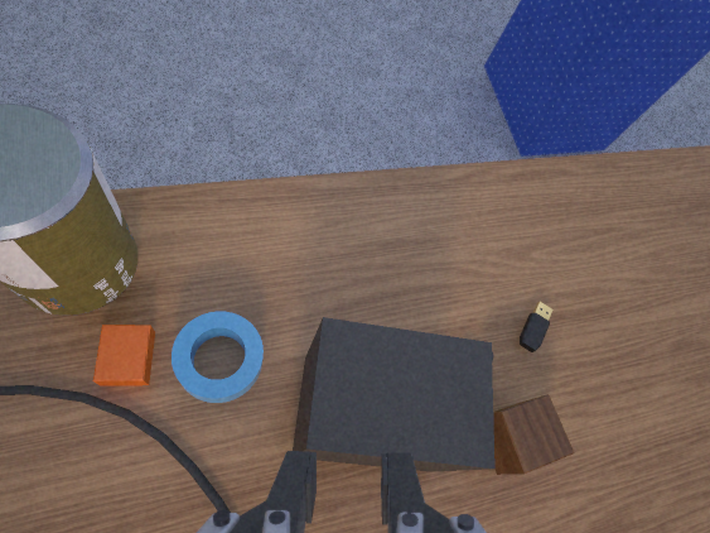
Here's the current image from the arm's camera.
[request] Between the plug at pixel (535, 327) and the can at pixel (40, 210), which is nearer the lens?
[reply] can
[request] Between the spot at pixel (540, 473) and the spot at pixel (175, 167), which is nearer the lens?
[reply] spot at pixel (540, 473)
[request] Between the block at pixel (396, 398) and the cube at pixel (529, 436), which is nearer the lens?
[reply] block
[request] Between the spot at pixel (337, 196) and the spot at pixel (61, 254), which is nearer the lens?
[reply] spot at pixel (61, 254)
